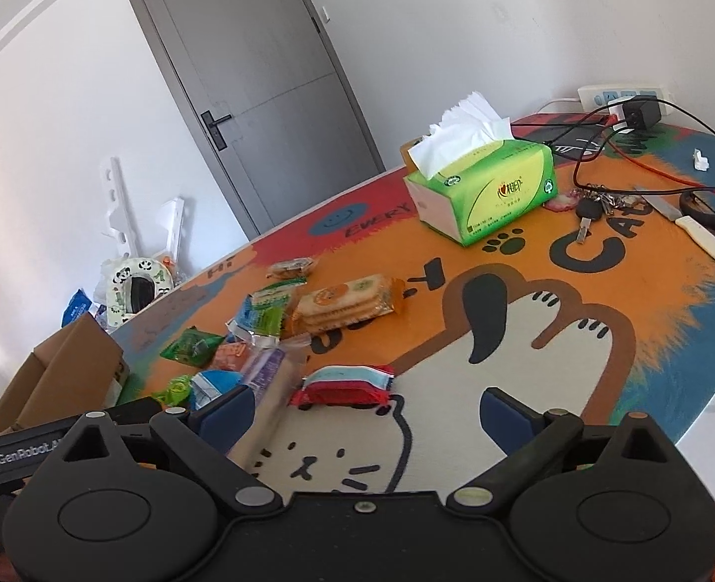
Input: Estimate the distance between the camera and point (x=309, y=164). Roughly is fine. Tell me briefly.
Output: The distance between the lens and point (x=309, y=164) is 192 cm.
Input: What is the depth value of point (x=654, y=276)? Roughly is fine. Tell me briefly.
Output: The distance from the camera to point (x=654, y=276) is 20 cm.
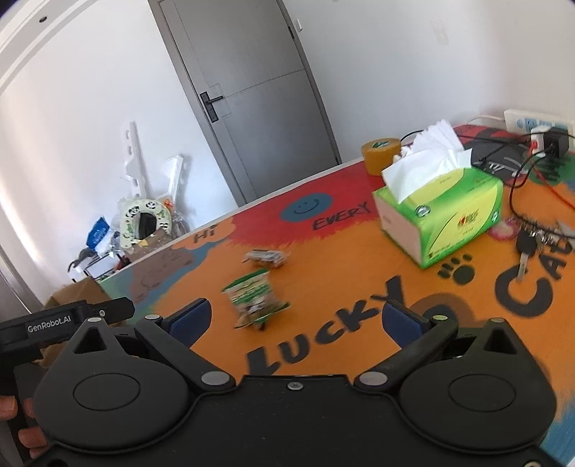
Input: Estimate the distance between the camera and point (x=196, y=130). Roughly is fine. Tell me briefly.
Output: The distance between the lens and point (x=196, y=130) is 165 cm.
Input: What is the depth value of point (x=391, y=276)? Roughly is fine. Tell me briefly.
Output: The distance from the camera to point (x=391, y=276) is 27 cm.
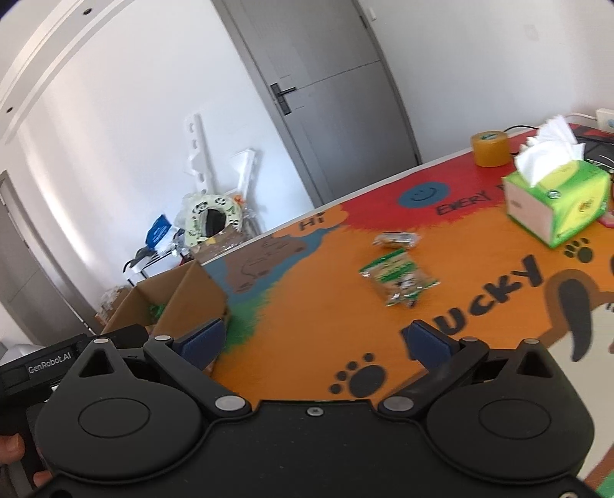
Input: Estimate the distance between the camera and point (x=152, y=194). Roughly is fine. Tell me briefly.
Output: The distance between the lens and point (x=152, y=194) is 184 cm.
Input: What is the depth value of point (x=307, y=119)? Roughly is fine. Tell me briefly.
Output: The distance from the camera to point (x=307, y=119) is 173 cm.
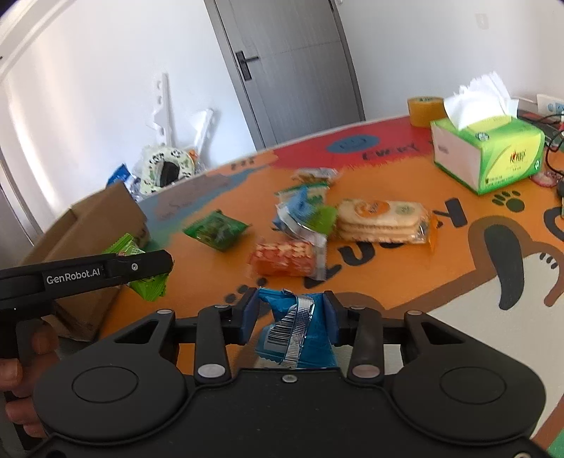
Input: Estimate the distance between the camera and point (x=232, y=262). Roughly is fine. Tell me briefly.
Output: The distance between the lens and point (x=232, y=262) is 25 cm.
Input: What is the depth value of point (x=305, y=349)? Roughly is fine. Tell me briefly.
Output: The distance from the camera to point (x=305, y=349) is 11 cm.
